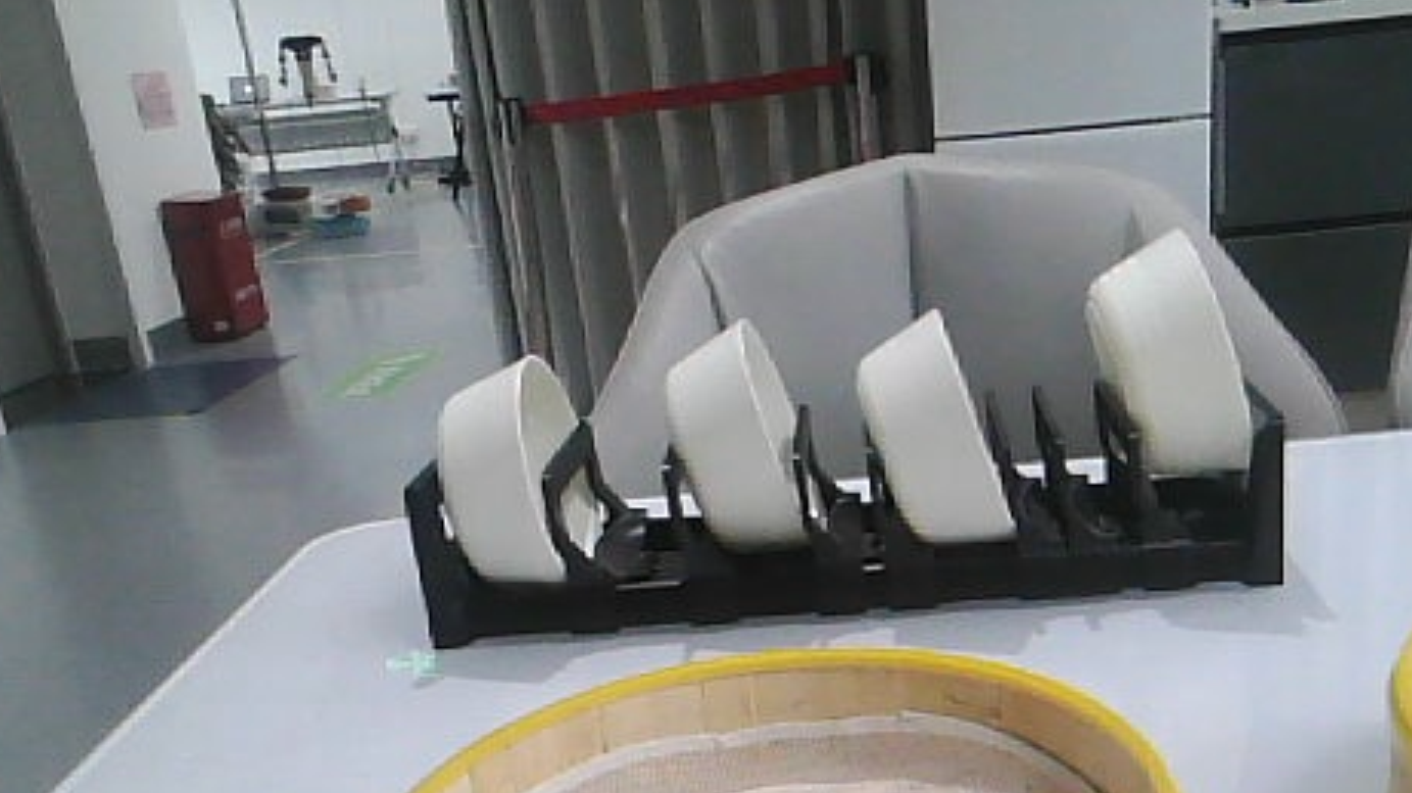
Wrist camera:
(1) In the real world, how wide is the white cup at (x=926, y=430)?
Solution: About 4.9 cm.
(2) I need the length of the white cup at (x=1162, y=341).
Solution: About 10.8 cm.
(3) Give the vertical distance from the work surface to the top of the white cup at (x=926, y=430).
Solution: About 11.5 cm.
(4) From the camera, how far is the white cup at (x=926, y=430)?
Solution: About 68.0 cm.
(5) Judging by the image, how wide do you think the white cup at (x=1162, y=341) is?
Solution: About 5.5 cm.
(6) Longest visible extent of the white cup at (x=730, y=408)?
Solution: About 10.8 cm.
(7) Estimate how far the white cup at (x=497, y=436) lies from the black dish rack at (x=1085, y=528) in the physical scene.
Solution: About 28.1 cm.
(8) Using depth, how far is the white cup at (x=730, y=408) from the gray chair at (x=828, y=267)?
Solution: About 37.2 cm.
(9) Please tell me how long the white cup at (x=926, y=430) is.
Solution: About 10.3 cm.
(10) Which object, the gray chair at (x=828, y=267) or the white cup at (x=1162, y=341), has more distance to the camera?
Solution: The gray chair.
